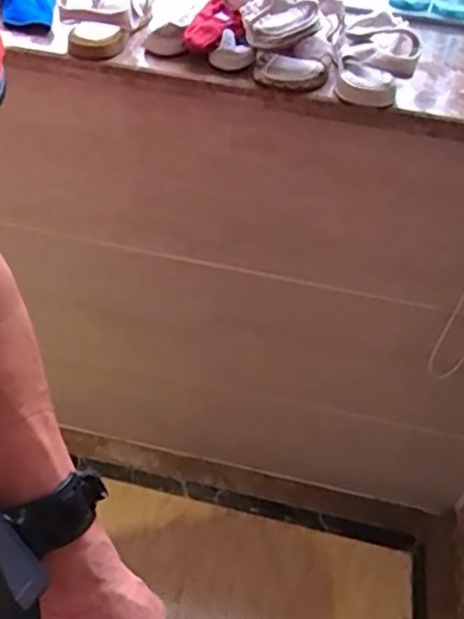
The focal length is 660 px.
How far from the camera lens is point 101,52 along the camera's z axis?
0.72 m

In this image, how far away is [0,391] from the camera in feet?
1.30

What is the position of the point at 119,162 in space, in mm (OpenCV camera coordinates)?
(-146, -190, 833)

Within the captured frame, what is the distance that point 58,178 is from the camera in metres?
0.87

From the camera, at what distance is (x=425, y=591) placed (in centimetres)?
118.9

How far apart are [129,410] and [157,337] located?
192mm

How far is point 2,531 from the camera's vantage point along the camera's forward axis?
0.40 metres

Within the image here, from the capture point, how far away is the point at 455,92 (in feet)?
2.43

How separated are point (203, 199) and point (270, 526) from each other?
65.8 cm

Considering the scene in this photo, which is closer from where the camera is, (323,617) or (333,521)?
(323,617)

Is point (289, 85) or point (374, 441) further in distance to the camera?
point (374, 441)

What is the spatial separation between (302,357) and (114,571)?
65.9 cm

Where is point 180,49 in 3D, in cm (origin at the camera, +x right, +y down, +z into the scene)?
(-5.9, -29.5, 72.7)

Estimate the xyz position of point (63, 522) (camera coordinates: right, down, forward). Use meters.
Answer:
(-0.106, 0.132, 0.416)

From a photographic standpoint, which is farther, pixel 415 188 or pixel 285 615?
pixel 285 615

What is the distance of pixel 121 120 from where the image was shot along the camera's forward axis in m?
0.79

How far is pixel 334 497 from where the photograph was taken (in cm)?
129.3

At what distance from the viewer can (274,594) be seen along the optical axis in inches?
45.53

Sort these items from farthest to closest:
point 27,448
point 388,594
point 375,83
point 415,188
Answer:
point 388,594 > point 415,188 > point 375,83 > point 27,448

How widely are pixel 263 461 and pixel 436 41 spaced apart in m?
0.79

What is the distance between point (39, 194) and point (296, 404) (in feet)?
1.80

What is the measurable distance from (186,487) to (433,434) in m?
0.48

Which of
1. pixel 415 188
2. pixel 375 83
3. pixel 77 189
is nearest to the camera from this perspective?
pixel 375 83
